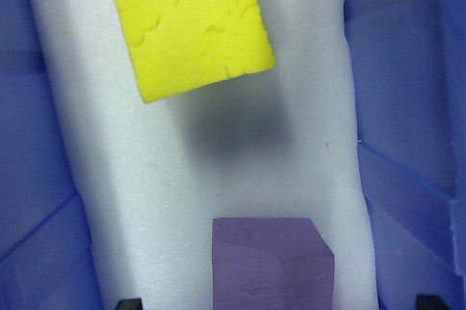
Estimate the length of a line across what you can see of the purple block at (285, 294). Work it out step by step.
Physical size ≈ 6.0 cm
Endpoints: (213, 294), (332, 294)
Apparent size = 332 - 213 = 119 px
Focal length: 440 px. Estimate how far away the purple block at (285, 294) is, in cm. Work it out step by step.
Depth = focal length * physical size / apparent size = 440 * 6.0 / 119 = 22.2 cm
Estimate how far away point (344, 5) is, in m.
0.24
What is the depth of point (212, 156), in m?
0.26
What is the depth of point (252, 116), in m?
0.25
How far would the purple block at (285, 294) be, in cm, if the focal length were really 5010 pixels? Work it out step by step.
Depth = focal length * physical size / apparent size = 5010 * 6.0 / 119 = 252.6 cm
